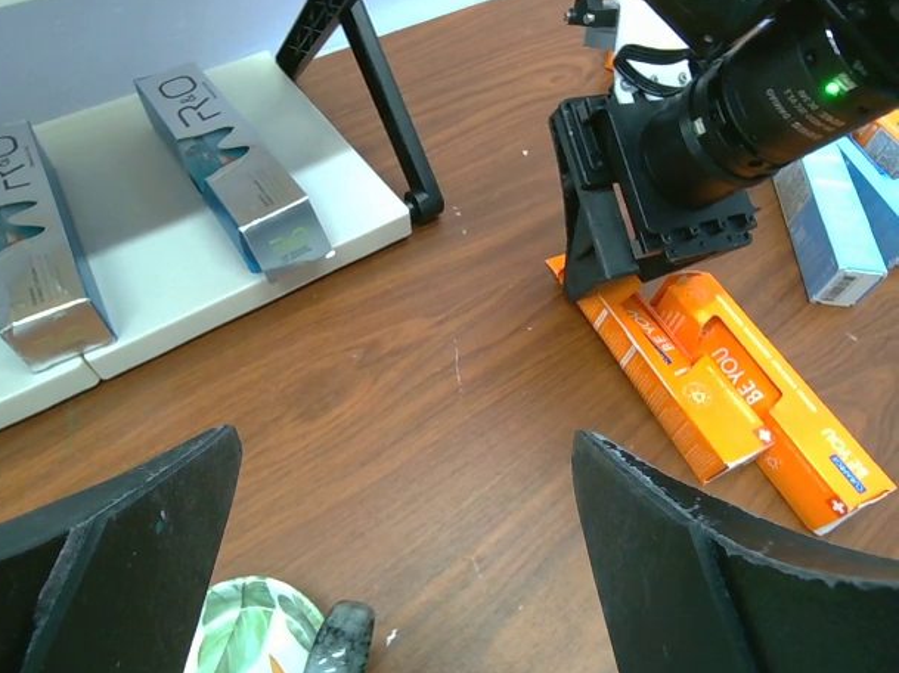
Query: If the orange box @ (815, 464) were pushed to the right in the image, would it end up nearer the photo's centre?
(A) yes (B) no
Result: (B) no
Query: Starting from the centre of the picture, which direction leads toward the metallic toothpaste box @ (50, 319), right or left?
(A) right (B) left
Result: (B) left
